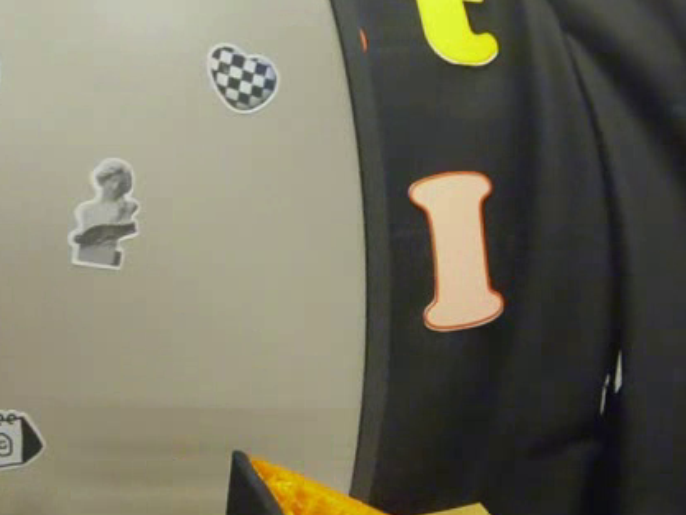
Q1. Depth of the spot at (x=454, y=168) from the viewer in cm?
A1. 96.0 cm

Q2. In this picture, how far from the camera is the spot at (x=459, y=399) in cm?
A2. 96.0 cm

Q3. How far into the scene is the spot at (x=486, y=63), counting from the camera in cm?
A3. 99.9 cm

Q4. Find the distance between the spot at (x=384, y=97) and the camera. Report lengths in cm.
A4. 92.4 cm

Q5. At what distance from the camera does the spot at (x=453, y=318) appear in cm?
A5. 95.1 cm

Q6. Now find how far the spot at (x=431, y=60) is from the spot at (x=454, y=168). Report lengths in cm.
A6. 23.8 cm

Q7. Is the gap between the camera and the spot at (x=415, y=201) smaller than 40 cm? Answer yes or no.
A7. no

